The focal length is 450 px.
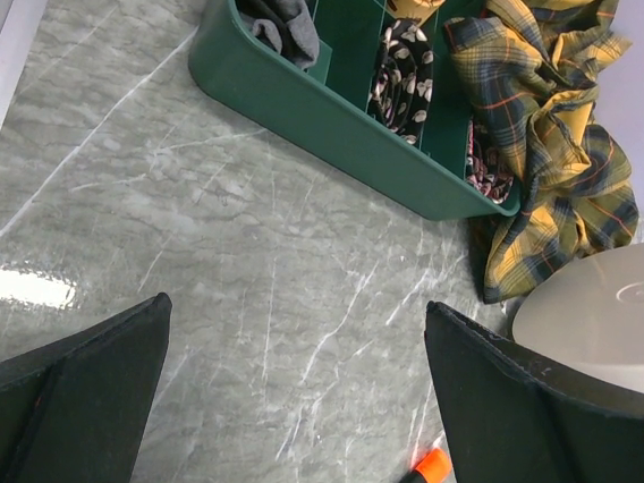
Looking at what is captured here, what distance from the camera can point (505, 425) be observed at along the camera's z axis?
0.285 feet

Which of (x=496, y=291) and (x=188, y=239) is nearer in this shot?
(x=188, y=239)

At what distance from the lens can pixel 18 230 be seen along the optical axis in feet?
0.783

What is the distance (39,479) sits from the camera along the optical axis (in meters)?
0.077

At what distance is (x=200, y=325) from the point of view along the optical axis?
293 mm

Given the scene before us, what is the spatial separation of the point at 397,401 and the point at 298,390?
0.108m

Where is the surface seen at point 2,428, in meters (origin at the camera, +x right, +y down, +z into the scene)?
(-0.051, 0.030, 0.068)

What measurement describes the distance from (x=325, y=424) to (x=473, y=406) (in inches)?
10.34

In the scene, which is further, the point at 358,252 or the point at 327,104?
the point at 358,252

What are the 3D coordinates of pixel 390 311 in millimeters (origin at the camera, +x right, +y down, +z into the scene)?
(62, 64, 405)

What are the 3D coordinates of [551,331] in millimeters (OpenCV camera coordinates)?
(226, 89, 436)

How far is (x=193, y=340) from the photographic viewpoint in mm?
289

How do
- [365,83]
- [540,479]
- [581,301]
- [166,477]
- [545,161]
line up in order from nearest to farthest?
[540,479], [166,477], [365,83], [545,161], [581,301]

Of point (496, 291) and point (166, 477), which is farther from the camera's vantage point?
point (496, 291)

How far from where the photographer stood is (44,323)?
23.9cm

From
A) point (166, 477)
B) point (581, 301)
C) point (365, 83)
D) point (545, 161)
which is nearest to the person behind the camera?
point (166, 477)

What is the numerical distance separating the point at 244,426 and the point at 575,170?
0.342m

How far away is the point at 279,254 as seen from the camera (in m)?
0.341

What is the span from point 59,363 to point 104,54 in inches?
10.14

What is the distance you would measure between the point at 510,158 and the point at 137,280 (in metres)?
0.324

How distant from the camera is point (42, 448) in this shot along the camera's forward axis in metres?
0.078

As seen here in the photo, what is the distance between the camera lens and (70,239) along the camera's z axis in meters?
0.254

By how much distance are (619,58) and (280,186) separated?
0.456 metres
